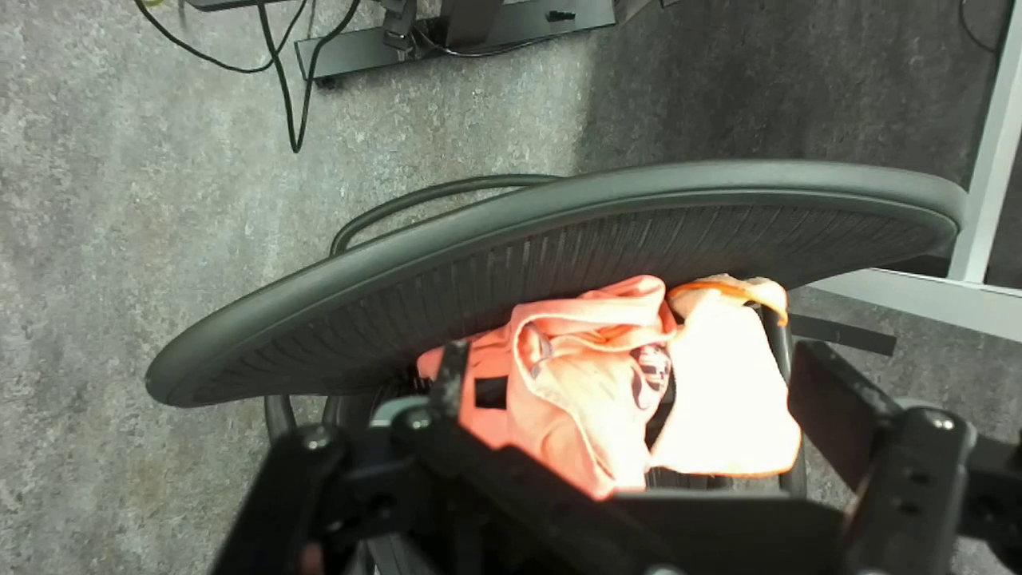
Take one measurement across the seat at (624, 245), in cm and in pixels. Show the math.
Physical size: about 43.6 cm
Edge pixels: (154, 359), (922, 174)
Apparent size = sqrt((922 - 154)^2 + (359 - 174)^2) = 790 px
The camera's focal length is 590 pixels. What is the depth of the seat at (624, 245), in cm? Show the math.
Distance = focal length * physical size / apparent size = 590 * 43.6 / 790 = 32.6 cm
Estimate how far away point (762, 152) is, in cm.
131.0
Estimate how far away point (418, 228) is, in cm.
27.6
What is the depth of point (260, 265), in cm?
120.4
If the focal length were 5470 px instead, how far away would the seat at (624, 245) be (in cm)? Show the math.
Distance = focal length * physical size / apparent size = 5470 * 43.6 / 790 = 301.9 cm
